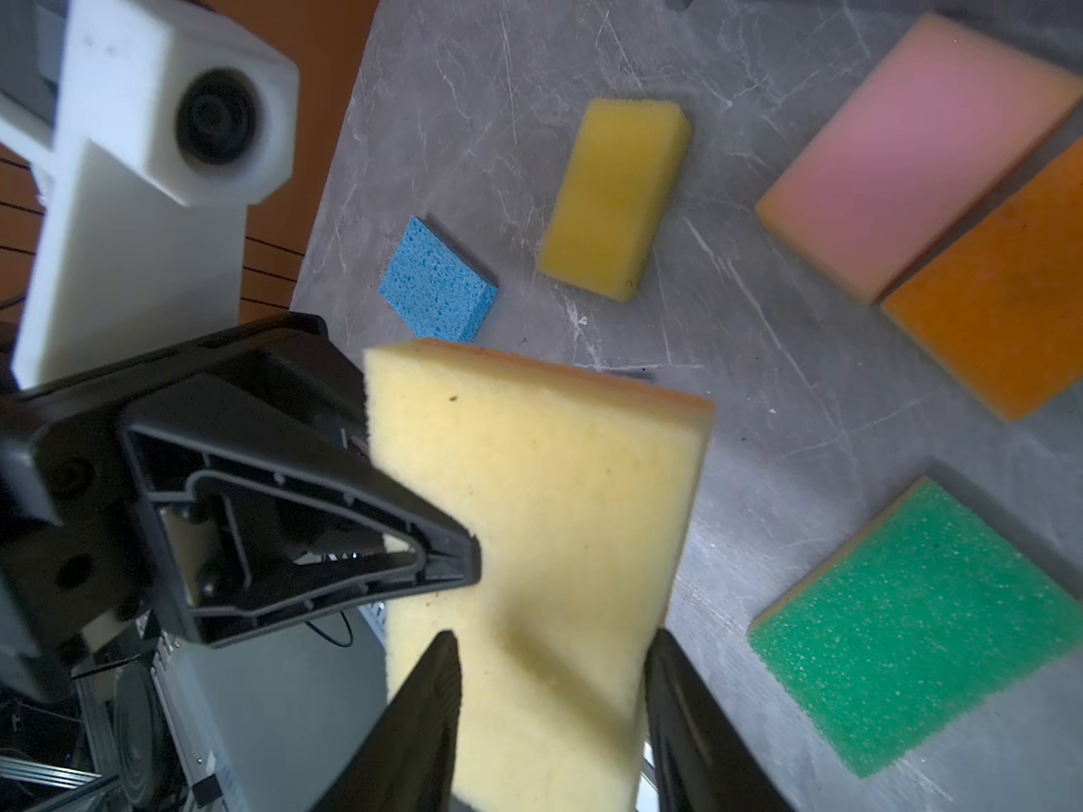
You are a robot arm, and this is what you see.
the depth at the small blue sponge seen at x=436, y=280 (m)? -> 0.392 metres
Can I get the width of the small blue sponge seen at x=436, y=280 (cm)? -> 7.5 centimetres
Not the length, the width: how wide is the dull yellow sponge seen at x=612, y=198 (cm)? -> 7.3 centimetres
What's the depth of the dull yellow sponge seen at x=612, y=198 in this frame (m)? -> 0.289 metres
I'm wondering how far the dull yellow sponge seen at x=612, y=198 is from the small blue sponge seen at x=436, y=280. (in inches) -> 6.8 inches
